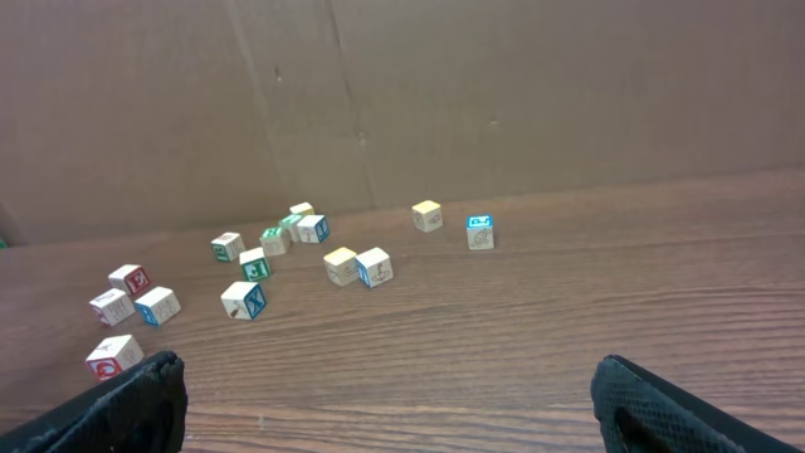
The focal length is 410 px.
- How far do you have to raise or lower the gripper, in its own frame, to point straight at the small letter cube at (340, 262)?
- It's 16.0 centimetres down in the gripper's frame.
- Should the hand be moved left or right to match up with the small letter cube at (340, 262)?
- Left, no doubt.
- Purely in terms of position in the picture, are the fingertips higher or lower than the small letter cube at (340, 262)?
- In the picture, the fingertips appear lower than the small letter cube at (340, 262).
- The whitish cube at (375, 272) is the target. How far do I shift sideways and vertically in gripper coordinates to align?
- Go 2.8 centimetres left and 16.5 centimetres down.
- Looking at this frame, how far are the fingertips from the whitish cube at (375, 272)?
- I'd put it at 35.9 centimetres.
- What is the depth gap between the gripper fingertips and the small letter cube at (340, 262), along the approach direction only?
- Looks like 33.2 centimetres.
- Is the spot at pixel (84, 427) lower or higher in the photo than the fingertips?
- In the photo, the spot at pixel (84, 427) appears lower than the fingertips.
